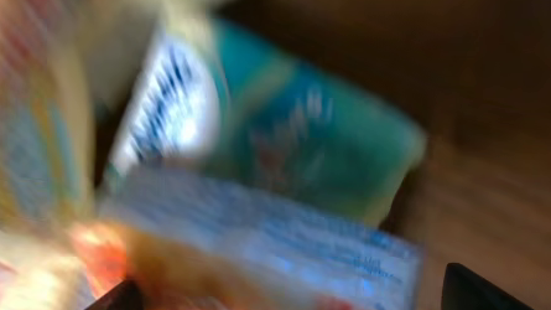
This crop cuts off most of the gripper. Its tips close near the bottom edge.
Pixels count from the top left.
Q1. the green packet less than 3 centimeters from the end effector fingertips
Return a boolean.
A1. False

